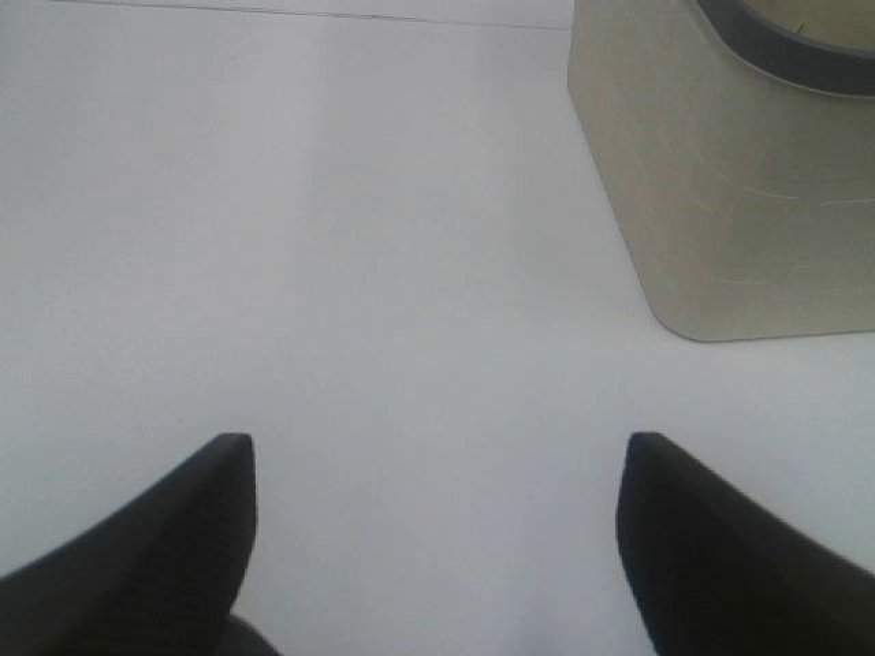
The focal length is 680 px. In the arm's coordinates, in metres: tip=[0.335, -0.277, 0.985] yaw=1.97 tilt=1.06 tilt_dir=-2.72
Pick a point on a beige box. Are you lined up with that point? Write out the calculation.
Beige box: at (711, 179)
Where the gripper would land if it went straight down: below the picture
Offset right in the picture: about 0.136 m
Offset up in the picture: about 0.212 m
Picture right, in the arm's axes = (cos(yaw), sin(yaw)) = (cos(1.97), sin(1.97)) = (-0.389, 0.921)
Picture up, in the arm's axes = (-sin(yaw), cos(yaw)) = (-0.921, -0.389)
Move = offset right * picture right + offset up * picture up = 0.136 * (-0.389, 0.921) + 0.212 * (-0.921, -0.389) = (-0.248, 0.043) m
Target = tip + move = (0.335, -0.277) + (-0.248, 0.043) = (0.087, -0.234) m
Length of the move = sqrt((-0.248)^2 + 0.043^2) = 0.252 m
Lined up (within 0.02 m)? 0.252 >= 0.02, so no
